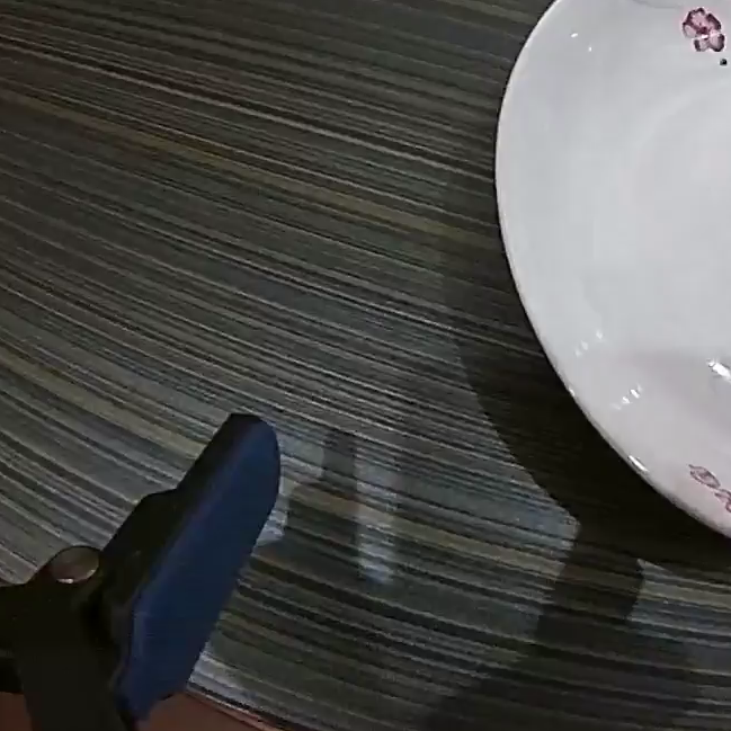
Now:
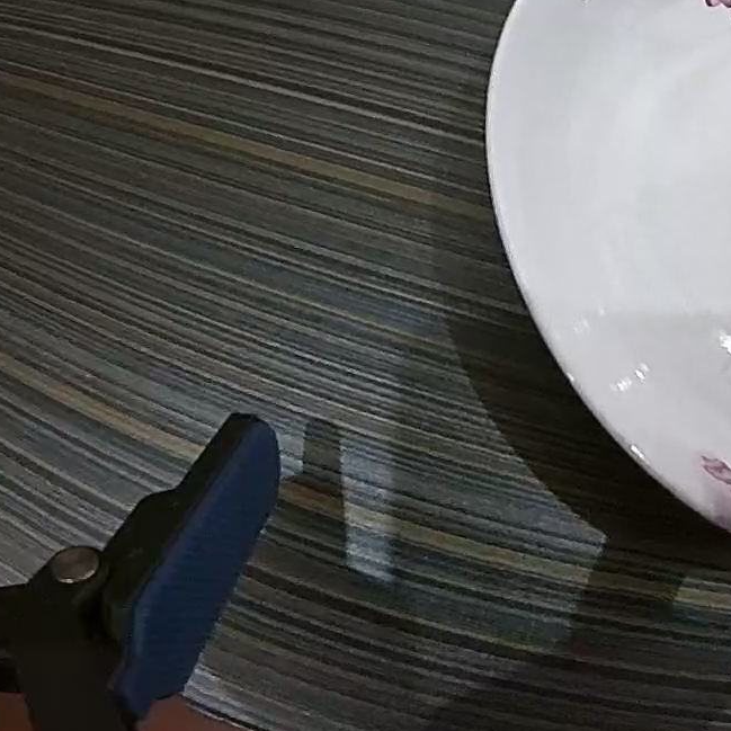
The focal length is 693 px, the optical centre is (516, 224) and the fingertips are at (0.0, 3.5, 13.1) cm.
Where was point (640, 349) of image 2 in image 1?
[635, 367]
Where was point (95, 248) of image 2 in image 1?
[115, 265]
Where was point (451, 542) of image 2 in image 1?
[456, 542]
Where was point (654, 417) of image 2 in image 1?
[649, 429]
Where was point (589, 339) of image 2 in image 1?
[589, 359]
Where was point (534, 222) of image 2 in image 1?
[538, 252]
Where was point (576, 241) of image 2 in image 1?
[573, 270]
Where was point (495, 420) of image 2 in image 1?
[498, 431]
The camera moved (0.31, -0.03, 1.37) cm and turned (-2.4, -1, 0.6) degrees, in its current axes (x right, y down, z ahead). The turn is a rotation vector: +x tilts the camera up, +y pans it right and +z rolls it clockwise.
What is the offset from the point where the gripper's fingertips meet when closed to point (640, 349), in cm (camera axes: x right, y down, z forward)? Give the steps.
In image 1: (635, 367)
Lens distortion: small
Without the rotation = (635, 367) rotated by (2.4, 1, -0.6) degrees = (648, 336)
Disparity in y = 336 - 349 = -13 px
Pixels from centre = 336 - 224 = 112 px
Depth = (focal length × move down - pixels from centre × move ahead) / disparity = (693 × (-0.03) - 112 × 1.37) / (-13) = (-20.79 - 153.44) / (-13) = -174.23 / (-13) = 13.4 cm
Right of the camera = (x - centre x) × depth / focal length = (640 - 516) × 13.4 / 693 = 2.4 cm
Down from the camera = (y - centre y) × depth / focal length = (349 - 224) × 13.4 / 693 = 2.4 cm
Offset = (right, down, depth) - fingertips = (2.4, 2.4, 13.4) - (0.0, 3.5, 13.1) = (2.4, -1.1, 0.3) cm
Between the fingers? maybe
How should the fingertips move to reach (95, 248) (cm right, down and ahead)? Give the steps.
In image 1: (115, 265)
Lens distortion: too large to triangulate
Depth by eye ≈ 15.0 cm
Right of the camera ≈ -10.5 cm
Down from the camera ≈ 0.6 cm
Offset = (right, down, depth) - fingertips = (-10.5, 0.6, 15.0) - (0.0, 3.5, 13.1) = (-10.5, -2.9, 1.9) cm
Between the fingers? no
